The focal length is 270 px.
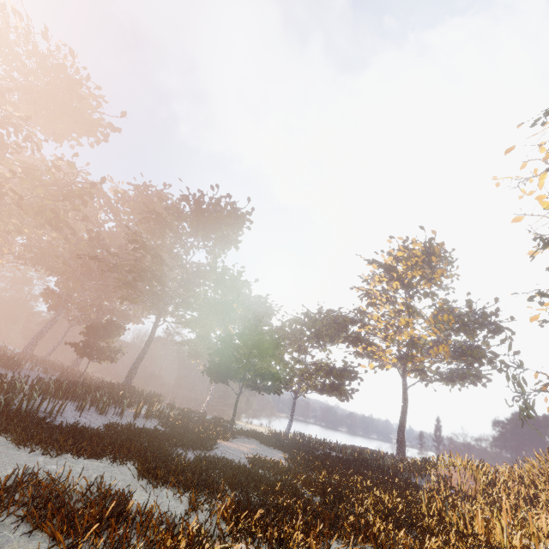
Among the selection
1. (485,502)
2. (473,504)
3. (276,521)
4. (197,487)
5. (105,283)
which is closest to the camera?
(276,521)

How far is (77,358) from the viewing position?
47156mm

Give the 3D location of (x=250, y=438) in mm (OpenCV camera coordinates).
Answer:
(-1908, 13287, 22203)

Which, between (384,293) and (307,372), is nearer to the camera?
(307,372)

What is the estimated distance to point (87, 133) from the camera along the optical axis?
3997 cm

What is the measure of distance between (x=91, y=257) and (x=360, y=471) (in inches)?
1321

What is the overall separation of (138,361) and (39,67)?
35.1 meters

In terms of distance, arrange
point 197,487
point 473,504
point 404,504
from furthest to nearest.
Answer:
point 473,504, point 404,504, point 197,487

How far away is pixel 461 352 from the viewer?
121 feet

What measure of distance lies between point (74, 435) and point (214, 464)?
5.47 metres

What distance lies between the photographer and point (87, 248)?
132 ft

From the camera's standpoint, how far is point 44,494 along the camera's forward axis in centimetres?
530

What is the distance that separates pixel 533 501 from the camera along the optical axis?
17.3m

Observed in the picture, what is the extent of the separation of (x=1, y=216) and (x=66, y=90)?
57.2 ft

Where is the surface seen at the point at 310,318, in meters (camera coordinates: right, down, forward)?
(5.38, 6.68, 41.50)

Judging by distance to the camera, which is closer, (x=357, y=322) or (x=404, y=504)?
(x=404, y=504)

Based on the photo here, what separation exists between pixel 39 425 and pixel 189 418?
13.6m

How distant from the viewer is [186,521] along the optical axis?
5.85 m

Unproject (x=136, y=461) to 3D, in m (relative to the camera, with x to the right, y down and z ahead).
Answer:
(-4.44, 6.02, 8.85)

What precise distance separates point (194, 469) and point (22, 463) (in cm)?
477

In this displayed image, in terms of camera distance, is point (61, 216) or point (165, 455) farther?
point (61, 216)

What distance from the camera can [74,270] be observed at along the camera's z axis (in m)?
41.8

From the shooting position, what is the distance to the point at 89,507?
5.29 meters
